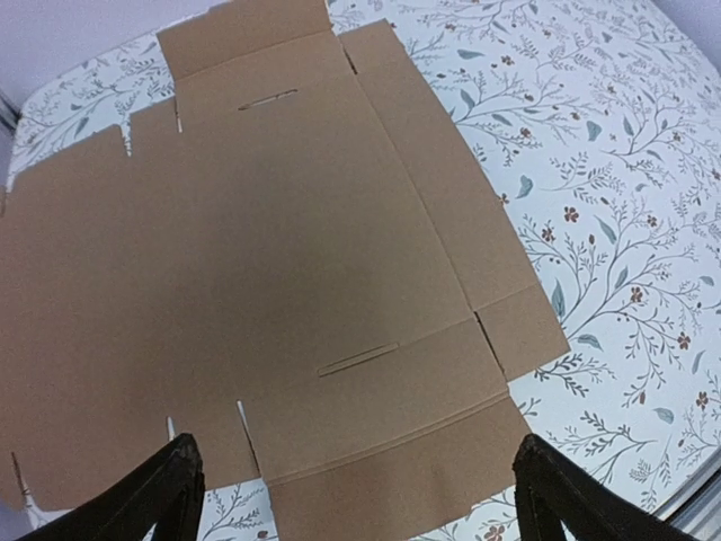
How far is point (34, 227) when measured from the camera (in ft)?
1.001

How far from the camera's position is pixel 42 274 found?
0.942ft

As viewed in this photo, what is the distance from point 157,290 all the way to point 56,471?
0.633ft

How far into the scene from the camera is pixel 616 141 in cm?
34.0

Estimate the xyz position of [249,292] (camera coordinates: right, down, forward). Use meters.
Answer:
(-0.082, 0.021, 0.283)

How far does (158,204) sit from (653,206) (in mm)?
485

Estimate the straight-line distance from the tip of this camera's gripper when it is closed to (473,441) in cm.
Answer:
16.6

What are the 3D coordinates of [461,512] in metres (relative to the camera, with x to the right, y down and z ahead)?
(0.062, 0.148, 0.191)

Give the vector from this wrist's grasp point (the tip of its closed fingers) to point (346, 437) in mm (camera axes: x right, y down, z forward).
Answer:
(-8, 68, 155)

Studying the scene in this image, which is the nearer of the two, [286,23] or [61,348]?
[61,348]

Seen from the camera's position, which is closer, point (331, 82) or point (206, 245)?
point (206, 245)

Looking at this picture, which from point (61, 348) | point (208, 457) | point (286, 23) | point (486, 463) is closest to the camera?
point (486, 463)

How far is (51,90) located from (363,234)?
1.592 ft

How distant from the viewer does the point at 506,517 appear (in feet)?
0.738

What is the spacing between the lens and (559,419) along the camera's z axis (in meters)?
0.250

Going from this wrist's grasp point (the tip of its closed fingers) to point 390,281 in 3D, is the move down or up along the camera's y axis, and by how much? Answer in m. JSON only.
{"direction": "up", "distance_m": 0.040}

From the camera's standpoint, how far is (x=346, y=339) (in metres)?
0.272

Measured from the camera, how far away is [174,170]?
322 mm

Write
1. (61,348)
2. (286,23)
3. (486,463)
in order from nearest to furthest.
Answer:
(486,463) < (61,348) < (286,23)

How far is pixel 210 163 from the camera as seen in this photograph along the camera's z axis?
1.060 feet

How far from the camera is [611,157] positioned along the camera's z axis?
0.332m

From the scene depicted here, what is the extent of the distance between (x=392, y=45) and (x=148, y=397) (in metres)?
0.396

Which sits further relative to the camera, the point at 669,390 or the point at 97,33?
the point at 97,33

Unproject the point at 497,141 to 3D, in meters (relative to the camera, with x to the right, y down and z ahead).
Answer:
(0.132, -0.116, 0.334)

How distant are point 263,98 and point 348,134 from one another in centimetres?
10.0

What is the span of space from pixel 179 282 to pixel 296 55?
0.260 meters

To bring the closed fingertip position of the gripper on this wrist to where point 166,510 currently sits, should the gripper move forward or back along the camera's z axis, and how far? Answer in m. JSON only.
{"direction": "back", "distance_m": 0.017}
